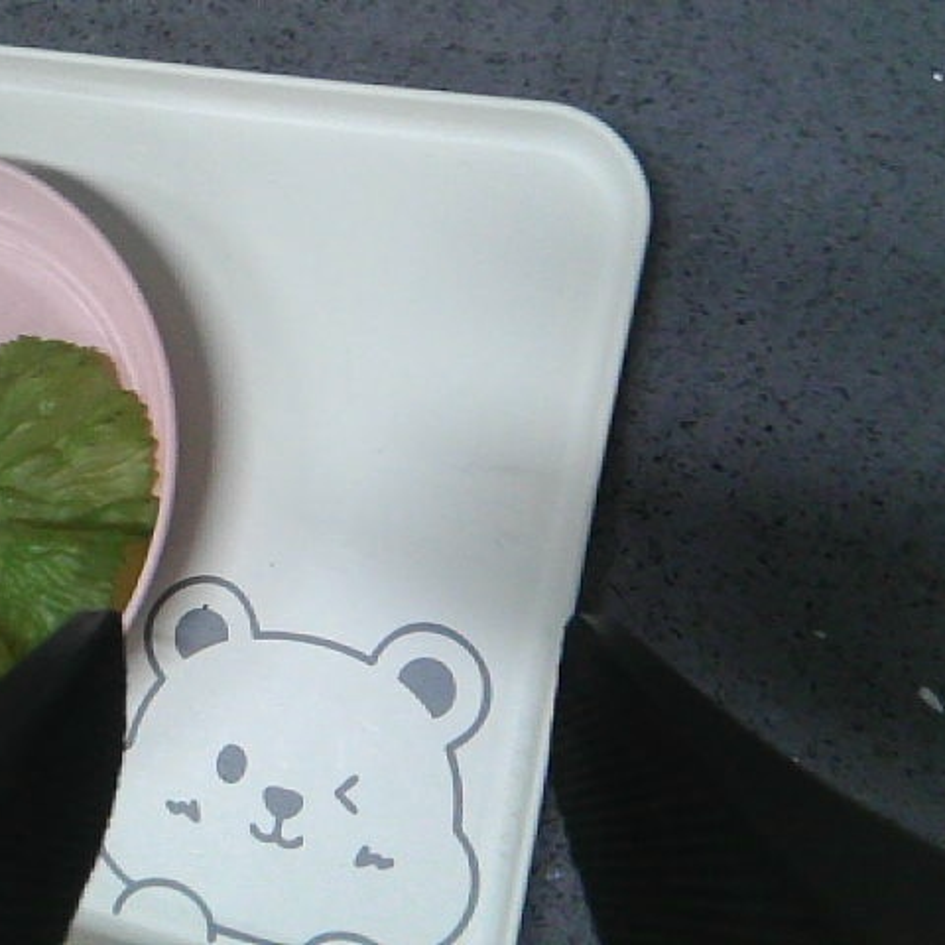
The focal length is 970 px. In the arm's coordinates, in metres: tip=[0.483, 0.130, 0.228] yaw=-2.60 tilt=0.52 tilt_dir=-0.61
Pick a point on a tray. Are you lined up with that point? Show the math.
Tray: at (388, 276)
Where the gripper would land: (456, 601)
Error right in the picture: about -0.021 m
Error up in the picture: about 0.095 m
Picture right, in the arm's axes = (cos(yaw), sin(yaw)) = (cos(-2.60), sin(-2.60)) = (-0.857, -0.516)
Picture up, in the arm's axes = (-sin(yaw), cos(yaw)) = (0.516, -0.857)
Move = error right * picture right + error up * picture up = -0.021 * (-0.857, -0.516) + 0.095 * (0.516, -0.857) = (0.067, -0.071) m
New position = tip + move = (0.483, 0.130) + (0.067, -0.071) = (0.550, 0.059) m
Length of the move = sqrt(0.067^2 + (-0.071)^2) = 0.098 m
Lined up (within 0.02 m)? 0.098 >= 0.02, so no
